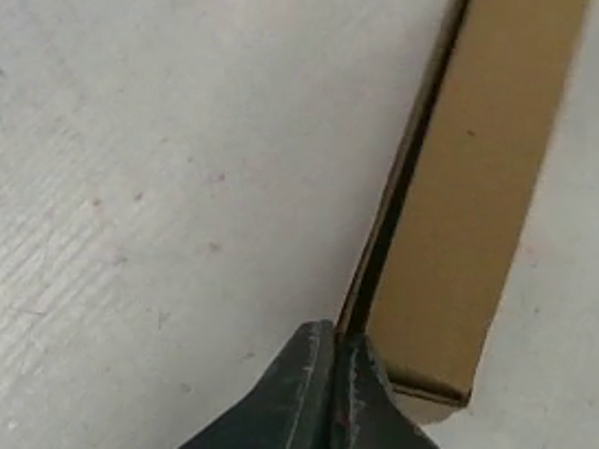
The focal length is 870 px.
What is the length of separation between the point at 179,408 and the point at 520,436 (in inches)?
3.95

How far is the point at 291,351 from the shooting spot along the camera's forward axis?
0.430ft

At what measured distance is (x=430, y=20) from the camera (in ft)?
0.859

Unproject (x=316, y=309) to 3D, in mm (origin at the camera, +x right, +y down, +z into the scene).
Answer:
(5, 24, 245)

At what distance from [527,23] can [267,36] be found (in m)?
0.089

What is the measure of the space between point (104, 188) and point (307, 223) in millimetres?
56

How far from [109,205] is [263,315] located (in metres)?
0.051

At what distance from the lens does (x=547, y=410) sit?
254mm

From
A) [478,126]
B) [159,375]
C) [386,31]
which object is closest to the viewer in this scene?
[478,126]

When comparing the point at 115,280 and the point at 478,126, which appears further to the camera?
the point at 115,280

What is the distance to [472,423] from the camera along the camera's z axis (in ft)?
0.818

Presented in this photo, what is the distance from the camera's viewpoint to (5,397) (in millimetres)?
227

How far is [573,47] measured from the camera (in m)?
0.186

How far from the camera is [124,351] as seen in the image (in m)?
0.234

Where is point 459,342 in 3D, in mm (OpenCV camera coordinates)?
(32, 23, 170)

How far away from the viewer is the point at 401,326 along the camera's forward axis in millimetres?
169

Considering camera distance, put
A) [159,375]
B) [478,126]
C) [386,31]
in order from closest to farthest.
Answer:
[478,126] < [159,375] < [386,31]

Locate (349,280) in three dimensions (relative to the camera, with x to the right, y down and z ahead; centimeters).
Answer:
(1.5, 1.6, 24.7)

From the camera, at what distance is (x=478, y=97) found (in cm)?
18.1

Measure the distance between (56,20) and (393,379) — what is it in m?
0.140

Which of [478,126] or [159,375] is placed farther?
[159,375]

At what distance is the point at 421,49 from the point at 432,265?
0.107 meters
